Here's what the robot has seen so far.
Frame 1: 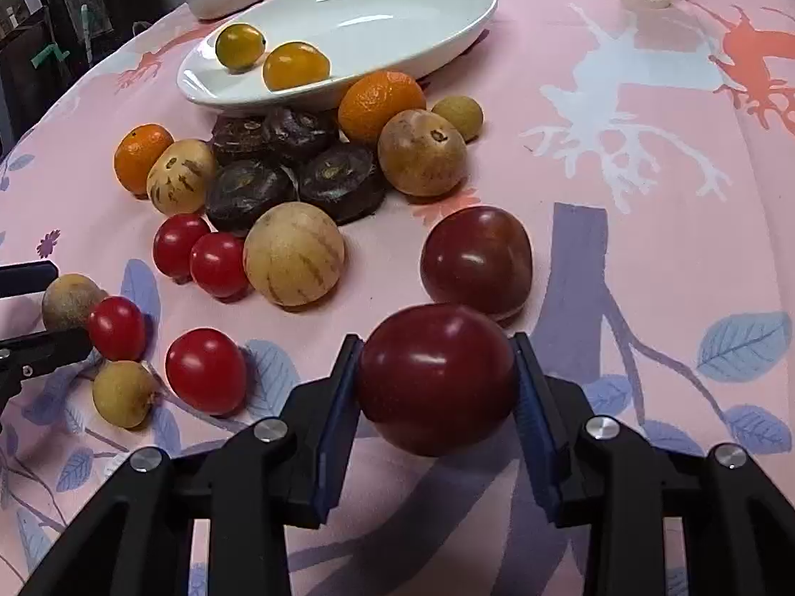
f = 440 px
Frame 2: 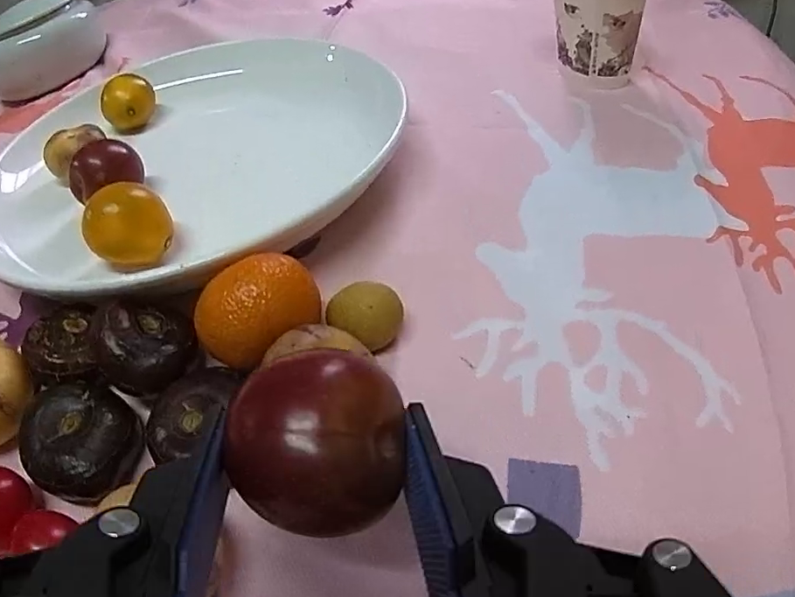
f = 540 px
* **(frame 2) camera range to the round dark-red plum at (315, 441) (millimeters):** 99
